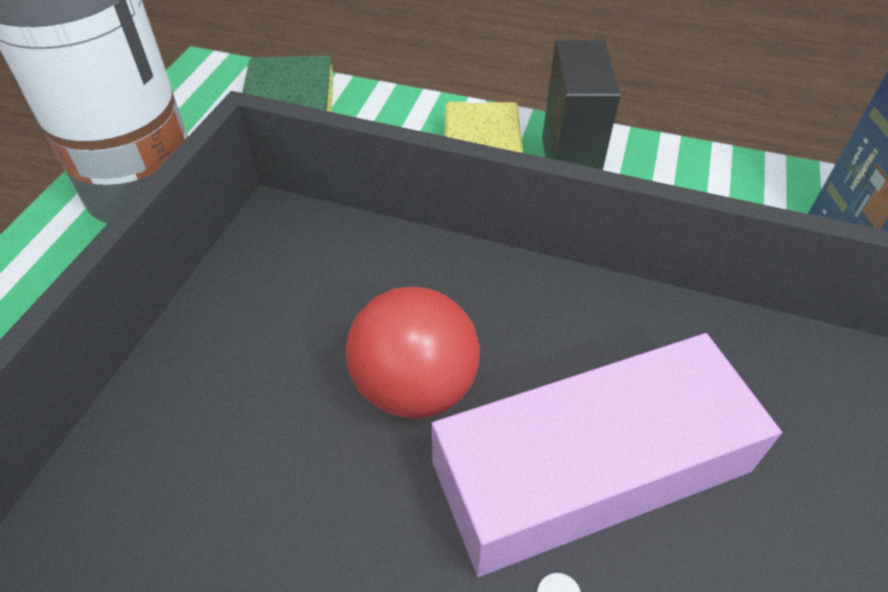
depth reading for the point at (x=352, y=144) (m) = 0.468
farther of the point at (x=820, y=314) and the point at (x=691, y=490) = point at (x=820, y=314)
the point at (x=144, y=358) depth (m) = 0.428
